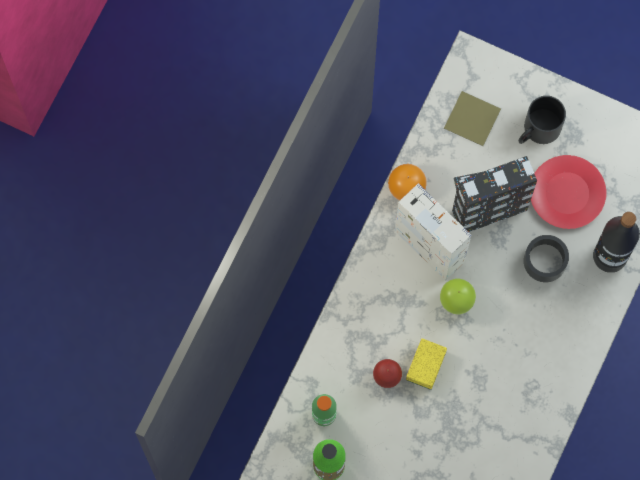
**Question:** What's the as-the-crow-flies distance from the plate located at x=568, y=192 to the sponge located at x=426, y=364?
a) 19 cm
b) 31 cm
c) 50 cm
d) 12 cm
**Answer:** c)

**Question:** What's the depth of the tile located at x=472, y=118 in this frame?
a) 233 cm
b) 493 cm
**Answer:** b)

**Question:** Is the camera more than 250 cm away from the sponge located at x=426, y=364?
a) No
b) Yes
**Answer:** b)

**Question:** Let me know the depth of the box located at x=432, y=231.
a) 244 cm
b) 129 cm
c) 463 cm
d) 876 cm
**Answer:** c)

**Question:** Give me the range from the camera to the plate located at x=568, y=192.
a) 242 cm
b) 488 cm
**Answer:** b)

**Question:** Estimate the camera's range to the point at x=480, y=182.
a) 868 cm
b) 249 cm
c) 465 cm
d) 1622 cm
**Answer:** c)

